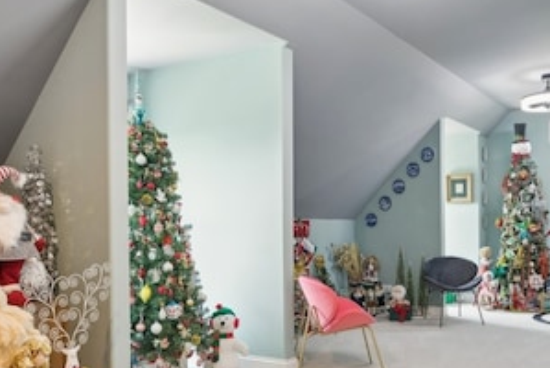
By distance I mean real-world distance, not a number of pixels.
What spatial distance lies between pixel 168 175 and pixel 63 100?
908 mm

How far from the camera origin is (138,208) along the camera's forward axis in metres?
4.36

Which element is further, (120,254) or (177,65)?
(177,65)

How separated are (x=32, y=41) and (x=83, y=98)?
15.7 inches

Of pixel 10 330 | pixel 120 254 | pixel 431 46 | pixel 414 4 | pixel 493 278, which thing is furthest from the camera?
pixel 493 278

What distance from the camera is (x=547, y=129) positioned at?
8.33 m

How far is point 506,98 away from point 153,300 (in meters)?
5.73

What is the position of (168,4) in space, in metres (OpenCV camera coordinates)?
(-0.67, -1.18, 4.18)

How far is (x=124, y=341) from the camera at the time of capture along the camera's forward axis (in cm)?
361

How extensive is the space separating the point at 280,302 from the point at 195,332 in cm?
73

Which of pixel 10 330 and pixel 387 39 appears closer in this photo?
pixel 10 330

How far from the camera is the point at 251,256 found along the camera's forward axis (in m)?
5.02

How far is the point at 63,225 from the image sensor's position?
376cm

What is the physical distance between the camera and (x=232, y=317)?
15.5 feet

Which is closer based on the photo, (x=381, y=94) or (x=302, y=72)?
(x=302, y=72)

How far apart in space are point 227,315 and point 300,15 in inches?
95.6

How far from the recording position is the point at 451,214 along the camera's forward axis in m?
8.81

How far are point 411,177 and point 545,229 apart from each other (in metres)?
2.02

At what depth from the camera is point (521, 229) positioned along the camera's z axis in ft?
24.4

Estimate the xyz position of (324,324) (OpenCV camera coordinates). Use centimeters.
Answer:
(38, 106, 438)

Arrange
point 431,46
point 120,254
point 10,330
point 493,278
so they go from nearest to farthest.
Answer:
1. point 10,330
2. point 120,254
3. point 431,46
4. point 493,278

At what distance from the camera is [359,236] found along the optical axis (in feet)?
26.6

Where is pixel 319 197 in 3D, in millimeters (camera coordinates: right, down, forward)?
(555, 173, 7131)
